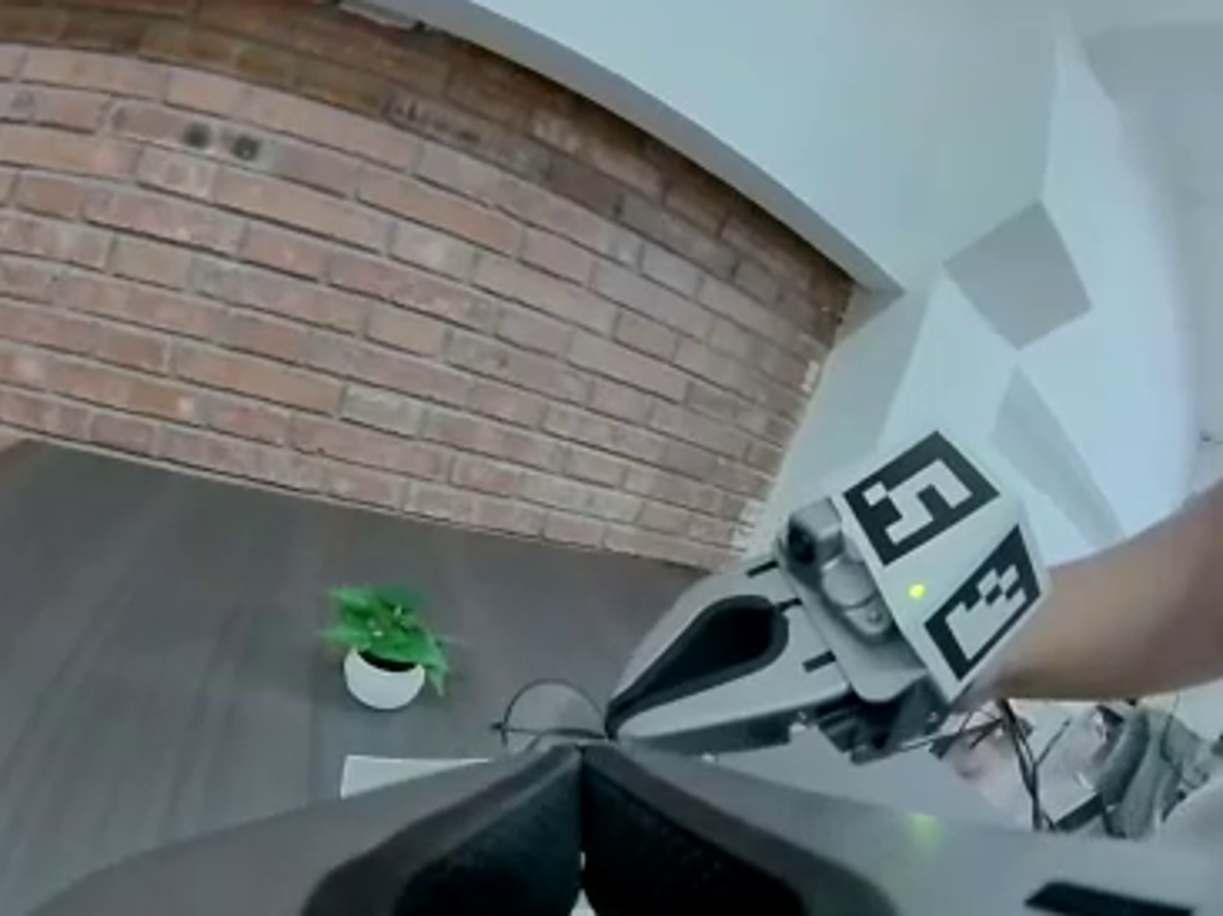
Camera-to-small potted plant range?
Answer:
About 14.4 in.
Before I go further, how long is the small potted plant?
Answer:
About 3.9 in.
